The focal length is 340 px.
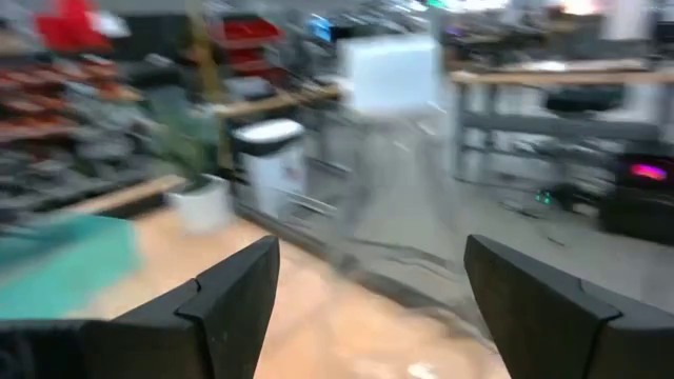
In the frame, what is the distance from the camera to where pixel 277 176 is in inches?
91.57

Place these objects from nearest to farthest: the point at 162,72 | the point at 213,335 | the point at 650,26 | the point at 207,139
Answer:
the point at 213,335 < the point at 207,139 < the point at 650,26 < the point at 162,72

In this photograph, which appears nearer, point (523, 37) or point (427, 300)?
point (427, 300)

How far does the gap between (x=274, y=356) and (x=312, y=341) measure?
0.137 ft

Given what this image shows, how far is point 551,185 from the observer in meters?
2.287

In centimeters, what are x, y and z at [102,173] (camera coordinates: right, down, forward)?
(-139.1, -11.2, 198.8)

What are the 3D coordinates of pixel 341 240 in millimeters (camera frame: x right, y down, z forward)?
(3, 65, 461)

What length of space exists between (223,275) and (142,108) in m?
2.437

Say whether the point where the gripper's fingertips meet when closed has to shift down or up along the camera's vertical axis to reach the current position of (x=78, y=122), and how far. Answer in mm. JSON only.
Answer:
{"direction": "up", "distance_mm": 399}

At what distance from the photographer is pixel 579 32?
2.181m

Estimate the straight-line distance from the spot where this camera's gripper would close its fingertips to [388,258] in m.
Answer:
0.338

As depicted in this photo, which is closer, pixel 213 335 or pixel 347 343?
pixel 213 335

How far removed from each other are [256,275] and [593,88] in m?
2.606

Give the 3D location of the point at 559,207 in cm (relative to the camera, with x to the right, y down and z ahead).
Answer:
(137.4, 9.8, 211.2)

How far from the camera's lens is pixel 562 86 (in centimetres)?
220.0

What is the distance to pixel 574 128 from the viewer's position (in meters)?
1.963

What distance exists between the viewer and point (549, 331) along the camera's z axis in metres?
0.069

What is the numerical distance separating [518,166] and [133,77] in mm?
2759

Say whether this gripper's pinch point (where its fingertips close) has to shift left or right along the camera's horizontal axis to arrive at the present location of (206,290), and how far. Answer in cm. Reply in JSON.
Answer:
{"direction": "left", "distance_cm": 3.7}

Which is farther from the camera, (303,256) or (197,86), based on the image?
(197,86)

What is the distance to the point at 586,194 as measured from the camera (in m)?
2.030

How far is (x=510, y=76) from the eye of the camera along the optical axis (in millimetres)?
2038

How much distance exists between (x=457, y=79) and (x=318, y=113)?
51.40 inches

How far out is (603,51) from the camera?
204.5 centimetres

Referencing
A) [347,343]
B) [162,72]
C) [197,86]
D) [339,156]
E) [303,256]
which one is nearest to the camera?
[347,343]

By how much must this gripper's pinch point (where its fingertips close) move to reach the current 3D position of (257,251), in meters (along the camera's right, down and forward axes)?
(-0.032, -0.003, -0.018)

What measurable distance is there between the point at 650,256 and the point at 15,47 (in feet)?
10.487
